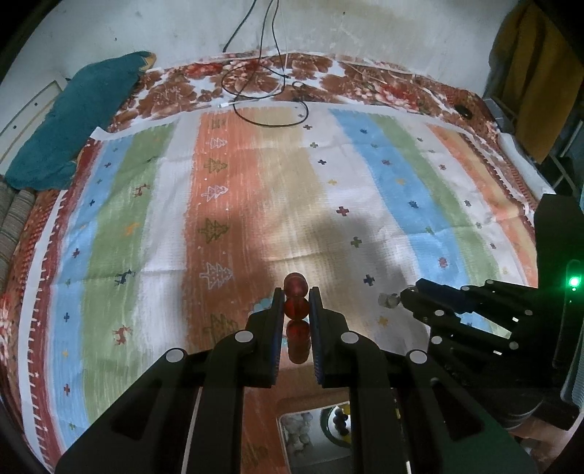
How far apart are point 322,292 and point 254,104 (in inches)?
18.80

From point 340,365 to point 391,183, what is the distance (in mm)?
380

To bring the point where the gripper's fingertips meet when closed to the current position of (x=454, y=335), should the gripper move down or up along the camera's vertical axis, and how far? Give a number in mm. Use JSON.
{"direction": "down", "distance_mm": 24}

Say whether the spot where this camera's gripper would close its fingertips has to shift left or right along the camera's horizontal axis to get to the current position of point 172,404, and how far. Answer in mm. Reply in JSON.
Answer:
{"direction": "left", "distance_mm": 34}

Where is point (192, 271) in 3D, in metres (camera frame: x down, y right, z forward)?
(0.038, -0.128, 0.255)

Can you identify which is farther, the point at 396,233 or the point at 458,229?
the point at 458,229

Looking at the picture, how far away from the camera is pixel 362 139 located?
0.445 meters

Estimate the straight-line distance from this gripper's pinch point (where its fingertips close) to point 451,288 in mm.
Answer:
127

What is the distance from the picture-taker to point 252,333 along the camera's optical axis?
0.079m

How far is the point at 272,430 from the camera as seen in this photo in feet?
0.552

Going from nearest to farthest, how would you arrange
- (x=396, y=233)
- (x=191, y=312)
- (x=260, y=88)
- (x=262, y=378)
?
(x=262, y=378) → (x=191, y=312) → (x=396, y=233) → (x=260, y=88)

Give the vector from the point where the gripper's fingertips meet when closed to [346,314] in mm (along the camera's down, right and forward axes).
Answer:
(53, 61, 120)

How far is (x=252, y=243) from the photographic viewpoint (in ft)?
0.943

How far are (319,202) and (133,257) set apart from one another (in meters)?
0.285

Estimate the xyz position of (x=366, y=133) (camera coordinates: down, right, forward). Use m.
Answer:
(-0.249, 0.165, 0.463)

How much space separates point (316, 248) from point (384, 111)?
0.532m

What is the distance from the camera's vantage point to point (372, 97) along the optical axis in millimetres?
594

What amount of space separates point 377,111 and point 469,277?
0.508 m

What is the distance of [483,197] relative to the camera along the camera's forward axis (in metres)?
0.413

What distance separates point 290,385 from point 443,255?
29.6cm

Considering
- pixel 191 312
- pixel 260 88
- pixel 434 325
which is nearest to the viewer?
pixel 434 325

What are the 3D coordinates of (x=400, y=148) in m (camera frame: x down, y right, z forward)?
(-0.215, 0.244, 0.452)

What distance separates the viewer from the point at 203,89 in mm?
502

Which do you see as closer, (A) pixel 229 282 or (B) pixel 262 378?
(B) pixel 262 378

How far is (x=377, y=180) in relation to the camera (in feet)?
1.233

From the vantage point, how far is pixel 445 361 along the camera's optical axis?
0.088 metres

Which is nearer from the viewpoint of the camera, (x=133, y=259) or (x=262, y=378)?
(x=262, y=378)
